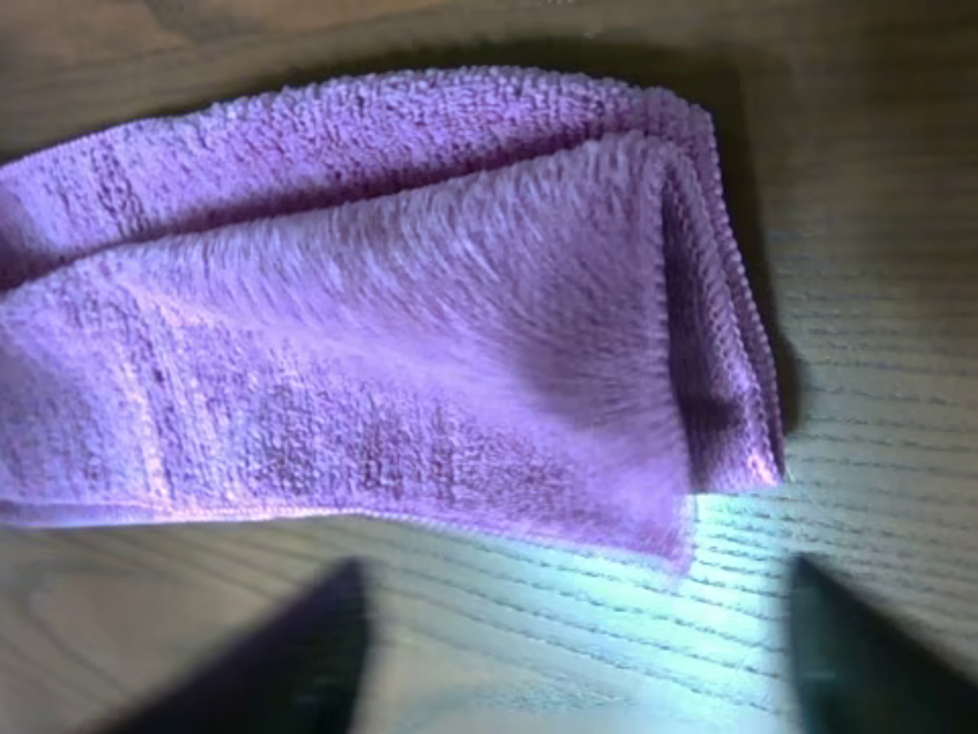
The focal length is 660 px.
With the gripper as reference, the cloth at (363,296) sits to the left.
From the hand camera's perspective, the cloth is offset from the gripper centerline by 1 in up.
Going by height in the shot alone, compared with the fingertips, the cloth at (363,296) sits higher.
